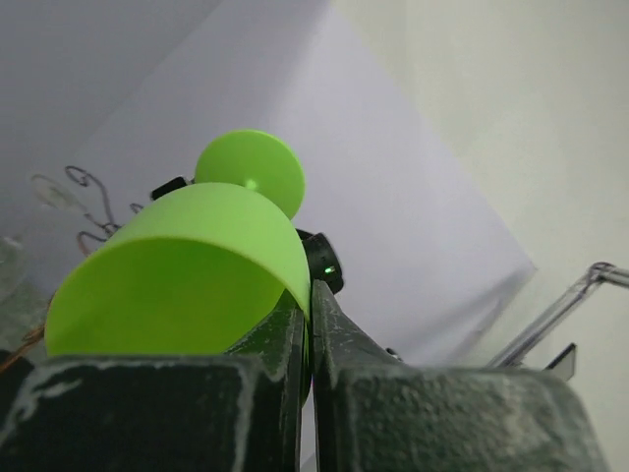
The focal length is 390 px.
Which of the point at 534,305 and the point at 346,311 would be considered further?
the point at 534,305

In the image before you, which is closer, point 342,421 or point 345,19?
point 342,421

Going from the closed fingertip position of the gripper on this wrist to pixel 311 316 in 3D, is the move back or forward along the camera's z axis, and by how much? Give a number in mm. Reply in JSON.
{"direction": "back", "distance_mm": 40}

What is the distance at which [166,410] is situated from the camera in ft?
0.104

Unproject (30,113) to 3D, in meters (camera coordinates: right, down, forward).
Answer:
(-0.475, -0.210, 0.640)

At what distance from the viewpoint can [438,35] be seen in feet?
2.896

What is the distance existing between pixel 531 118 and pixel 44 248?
46.11 inches

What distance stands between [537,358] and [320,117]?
0.846m

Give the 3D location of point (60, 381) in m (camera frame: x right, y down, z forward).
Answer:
(-0.022, 0.012, 0.033)

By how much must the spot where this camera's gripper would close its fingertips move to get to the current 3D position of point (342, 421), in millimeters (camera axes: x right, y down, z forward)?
(1, -3, -116)

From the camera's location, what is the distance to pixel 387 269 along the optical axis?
946mm

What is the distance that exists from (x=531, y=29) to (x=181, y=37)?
0.806 meters

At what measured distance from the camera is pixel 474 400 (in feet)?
0.105

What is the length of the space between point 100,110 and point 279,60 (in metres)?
0.383

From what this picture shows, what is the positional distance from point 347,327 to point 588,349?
1.232 meters

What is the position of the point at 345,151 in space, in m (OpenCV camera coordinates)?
(0.073, -0.198, 0.880)

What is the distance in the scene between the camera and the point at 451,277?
974 millimetres

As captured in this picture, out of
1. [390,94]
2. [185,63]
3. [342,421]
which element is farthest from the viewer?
[390,94]

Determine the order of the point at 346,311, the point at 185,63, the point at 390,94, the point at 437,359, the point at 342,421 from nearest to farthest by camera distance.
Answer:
1. the point at 342,421
2. the point at 185,63
3. the point at 390,94
4. the point at 346,311
5. the point at 437,359

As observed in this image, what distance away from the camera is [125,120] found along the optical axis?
81.3cm

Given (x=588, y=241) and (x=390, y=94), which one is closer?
(x=390, y=94)

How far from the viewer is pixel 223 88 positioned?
0.819 metres

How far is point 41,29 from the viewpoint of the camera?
1.729ft

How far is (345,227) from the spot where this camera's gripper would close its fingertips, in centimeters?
76.7

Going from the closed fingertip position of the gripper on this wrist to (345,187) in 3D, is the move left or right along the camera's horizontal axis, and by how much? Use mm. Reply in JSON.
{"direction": "right", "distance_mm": 73}

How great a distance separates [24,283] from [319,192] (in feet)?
2.133

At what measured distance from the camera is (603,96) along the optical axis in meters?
0.955
